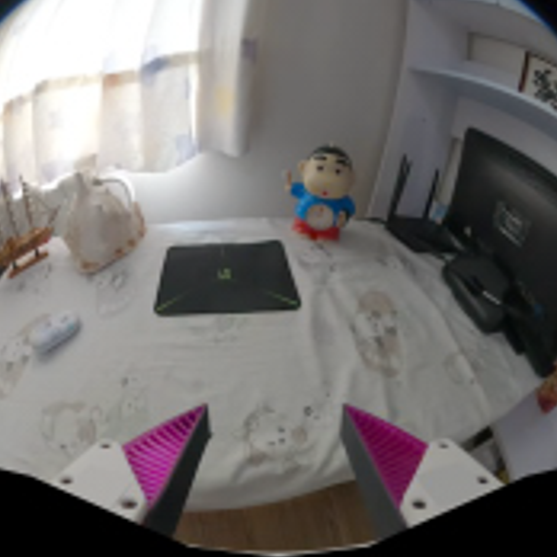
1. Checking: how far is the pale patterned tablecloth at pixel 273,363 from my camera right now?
38.4 centimeters.
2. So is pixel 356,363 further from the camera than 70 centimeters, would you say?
No.
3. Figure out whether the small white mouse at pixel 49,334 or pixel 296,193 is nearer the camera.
The small white mouse at pixel 49,334.
